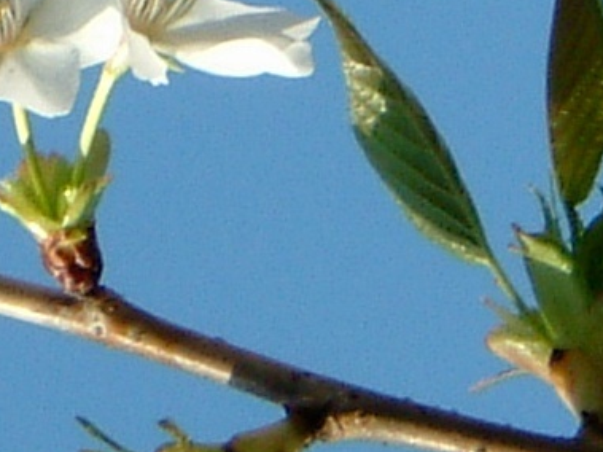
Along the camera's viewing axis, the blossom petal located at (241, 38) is 34 cm out.
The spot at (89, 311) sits 32 cm from the camera.
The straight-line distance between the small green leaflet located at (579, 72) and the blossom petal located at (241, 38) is 4 cm.
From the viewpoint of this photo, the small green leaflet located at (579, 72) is 33 cm away.
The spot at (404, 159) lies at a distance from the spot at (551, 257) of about 2 cm.
